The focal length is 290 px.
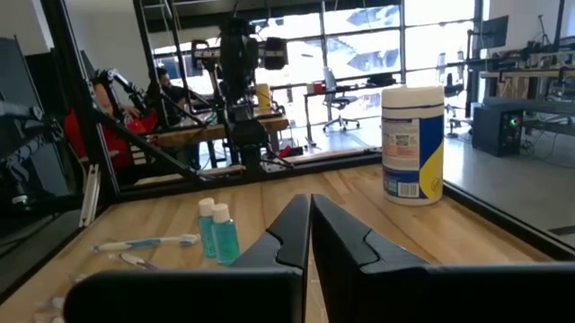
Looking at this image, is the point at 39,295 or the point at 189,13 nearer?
the point at 39,295

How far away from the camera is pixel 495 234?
16.27 inches

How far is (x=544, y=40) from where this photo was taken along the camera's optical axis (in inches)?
123.51

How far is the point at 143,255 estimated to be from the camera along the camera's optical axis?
0.471m

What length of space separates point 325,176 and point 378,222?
0.840ft

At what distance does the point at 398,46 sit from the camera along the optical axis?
14.403ft

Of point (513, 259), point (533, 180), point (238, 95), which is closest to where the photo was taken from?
point (513, 259)

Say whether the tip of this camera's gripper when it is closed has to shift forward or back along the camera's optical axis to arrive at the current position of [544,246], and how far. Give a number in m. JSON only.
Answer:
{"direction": "forward", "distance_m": 0.260}

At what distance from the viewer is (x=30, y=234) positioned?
7.768 ft

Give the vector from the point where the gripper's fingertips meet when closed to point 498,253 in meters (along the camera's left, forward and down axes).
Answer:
(-0.264, 0.266, 0.105)

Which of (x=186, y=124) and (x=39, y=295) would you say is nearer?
(x=39, y=295)

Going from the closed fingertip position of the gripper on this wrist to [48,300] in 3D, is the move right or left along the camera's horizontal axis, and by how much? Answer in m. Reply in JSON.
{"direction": "left", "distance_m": 0.329}

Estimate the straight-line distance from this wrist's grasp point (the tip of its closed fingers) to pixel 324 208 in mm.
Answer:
19

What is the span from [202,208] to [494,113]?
3420 mm

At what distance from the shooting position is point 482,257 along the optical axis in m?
0.374

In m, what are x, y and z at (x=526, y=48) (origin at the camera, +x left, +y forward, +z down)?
(-2.703, 3.262, -1.237)

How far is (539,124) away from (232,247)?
3609 mm

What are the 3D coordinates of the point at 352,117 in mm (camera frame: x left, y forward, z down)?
(-1023, 4527, -629)

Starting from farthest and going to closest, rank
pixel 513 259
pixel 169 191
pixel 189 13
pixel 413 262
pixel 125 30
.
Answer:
pixel 189 13 → pixel 125 30 → pixel 169 191 → pixel 513 259 → pixel 413 262

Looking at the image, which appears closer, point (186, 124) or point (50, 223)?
point (186, 124)

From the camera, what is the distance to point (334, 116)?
4.554 m

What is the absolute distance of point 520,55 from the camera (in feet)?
10.668

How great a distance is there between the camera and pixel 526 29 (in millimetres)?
3257

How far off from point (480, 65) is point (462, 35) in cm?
53.2

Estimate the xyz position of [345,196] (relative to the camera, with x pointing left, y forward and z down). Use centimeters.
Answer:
(-12.2, 60.4, 7.7)

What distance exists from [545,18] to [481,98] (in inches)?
38.38

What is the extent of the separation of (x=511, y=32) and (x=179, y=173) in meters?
4.204
